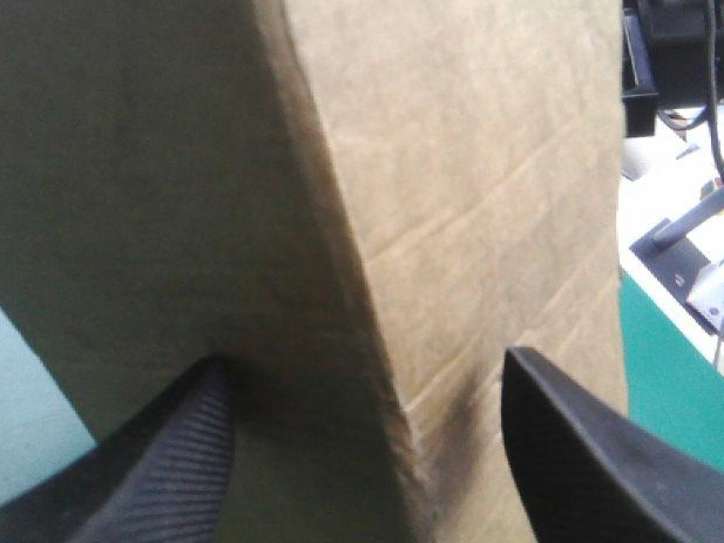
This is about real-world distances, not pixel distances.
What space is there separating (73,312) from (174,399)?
0.060m

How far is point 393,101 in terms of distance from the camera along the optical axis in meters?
0.099

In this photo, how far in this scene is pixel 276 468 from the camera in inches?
5.24

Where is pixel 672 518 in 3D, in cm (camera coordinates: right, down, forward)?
(3.3, 2.6, 6.3)

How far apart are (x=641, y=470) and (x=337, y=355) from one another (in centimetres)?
5.0

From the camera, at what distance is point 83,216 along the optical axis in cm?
12.0

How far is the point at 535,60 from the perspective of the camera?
0.475 feet

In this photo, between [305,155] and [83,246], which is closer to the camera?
[305,155]

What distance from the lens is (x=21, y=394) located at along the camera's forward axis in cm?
38.7

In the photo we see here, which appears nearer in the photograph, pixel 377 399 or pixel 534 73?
pixel 377 399

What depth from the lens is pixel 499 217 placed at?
0.135 meters

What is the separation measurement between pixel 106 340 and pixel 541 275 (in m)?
0.113

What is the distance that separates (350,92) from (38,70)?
60 millimetres

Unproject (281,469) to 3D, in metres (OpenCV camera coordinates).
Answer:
(-0.018, 0.044, 0.132)

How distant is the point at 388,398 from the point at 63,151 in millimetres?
78

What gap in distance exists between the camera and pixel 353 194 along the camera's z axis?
92mm

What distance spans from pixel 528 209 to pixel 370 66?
0.234 ft

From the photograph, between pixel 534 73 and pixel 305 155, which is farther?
pixel 534 73

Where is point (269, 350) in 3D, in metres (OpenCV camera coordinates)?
(-0.018, 0.015, 0.113)

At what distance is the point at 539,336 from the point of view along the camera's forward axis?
160 millimetres

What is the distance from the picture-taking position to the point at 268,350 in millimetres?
113
